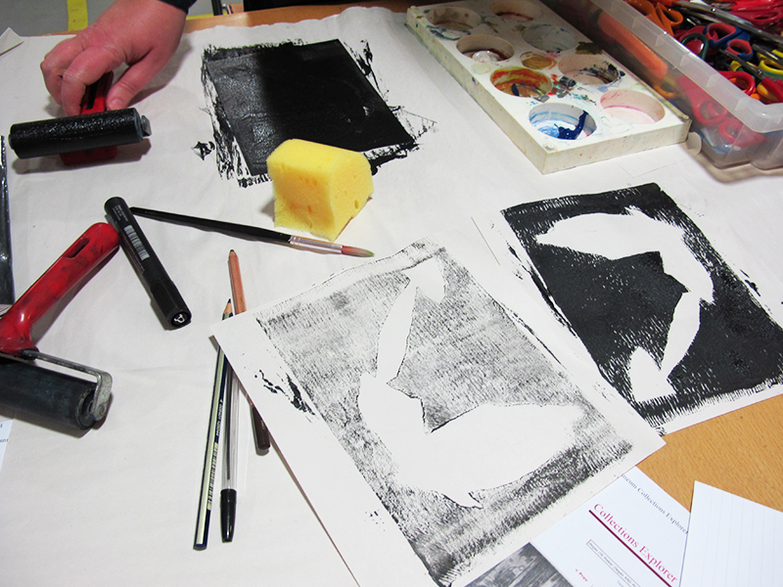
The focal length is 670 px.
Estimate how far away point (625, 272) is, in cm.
45.3
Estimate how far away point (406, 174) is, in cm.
52.6
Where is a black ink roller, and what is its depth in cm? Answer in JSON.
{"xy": [81, 130], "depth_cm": 50.7}
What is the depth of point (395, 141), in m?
0.551
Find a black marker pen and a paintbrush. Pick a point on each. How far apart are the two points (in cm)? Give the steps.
Black marker pen: pixel (147, 263), depth ~ 44.3 cm
Paintbrush: pixel (252, 232), depth ~ 47.0 cm
Offset across the image ~ 6.7 cm
Depth offset = 47.0 - 44.3 = 2.7 cm
Distance = sqrt(offset across the image**2 + depth offset**2) = sqrt(6.7**2 + 2.7**2) = 7.2 cm
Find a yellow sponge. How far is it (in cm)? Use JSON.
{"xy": [318, 186], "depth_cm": 45.0}
